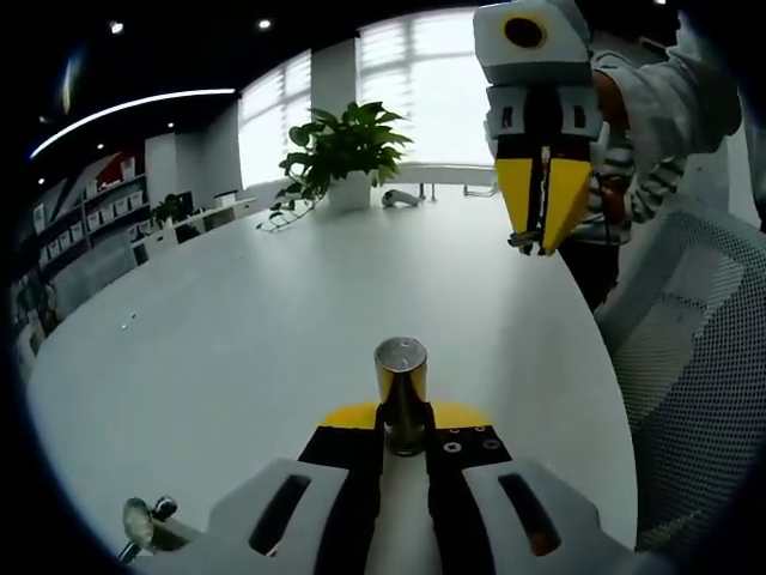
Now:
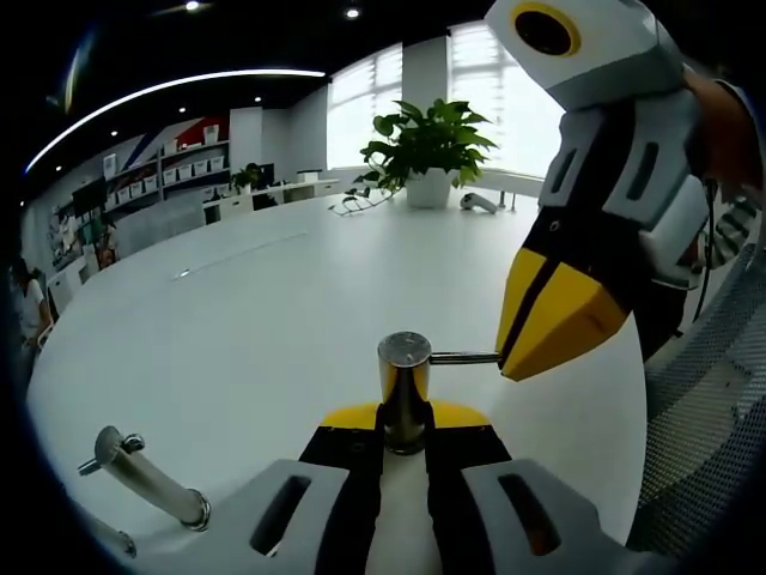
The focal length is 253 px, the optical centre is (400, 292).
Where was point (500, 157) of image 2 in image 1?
[414, 150]
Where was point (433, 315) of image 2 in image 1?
[387, 307]
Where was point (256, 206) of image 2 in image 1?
[180, 239]
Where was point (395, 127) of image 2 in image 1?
[311, 136]
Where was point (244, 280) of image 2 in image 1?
[194, 313]
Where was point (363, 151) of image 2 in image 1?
[282, 164]
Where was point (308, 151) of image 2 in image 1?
[222, 173]
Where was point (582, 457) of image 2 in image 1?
[558, 393]
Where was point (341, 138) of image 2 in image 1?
[254, 154]
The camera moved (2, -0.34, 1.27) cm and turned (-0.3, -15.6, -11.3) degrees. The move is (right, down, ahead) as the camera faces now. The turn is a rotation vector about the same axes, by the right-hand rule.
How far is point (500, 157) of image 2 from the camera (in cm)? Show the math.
Same point in image 1: (414, 150)
Lens distortion: too large to triangulate
Estimated depth ~ 202.5 cm
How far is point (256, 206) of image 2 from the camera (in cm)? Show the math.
Same point in image 1: (180, 239)
Lens distortion: too large to triangulate
Estimated depth ~ 332.5 cm
